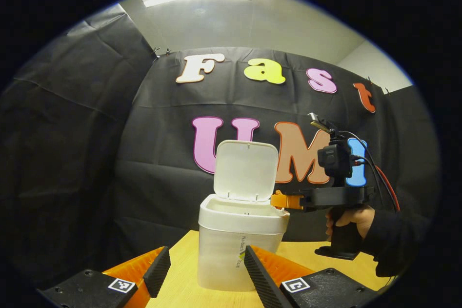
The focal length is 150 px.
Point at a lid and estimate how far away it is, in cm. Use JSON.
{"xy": [246, 159], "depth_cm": 45.0}
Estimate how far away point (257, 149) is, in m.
0.44
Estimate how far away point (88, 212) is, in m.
0.53
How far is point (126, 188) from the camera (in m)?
0.74
